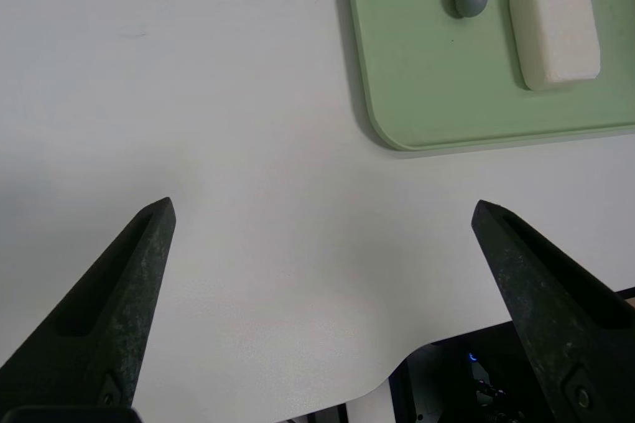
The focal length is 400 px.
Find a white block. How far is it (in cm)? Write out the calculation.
Position in the image: (553, 22)
Edges: (517, 46), (596, 32)
Span in the image = sqrt((596 - 517)^2 + (46 - 32)^2) = 80 px
True span ≈ 6.3 cm
Distance from the camera = focal length * true span / span in the image = 400 * 6.3 / 80 = 31.5 cm
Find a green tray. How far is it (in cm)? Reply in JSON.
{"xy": [451, 98], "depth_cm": 31.0}
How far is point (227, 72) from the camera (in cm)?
26.5
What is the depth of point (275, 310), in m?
0.266
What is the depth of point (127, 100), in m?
0.247
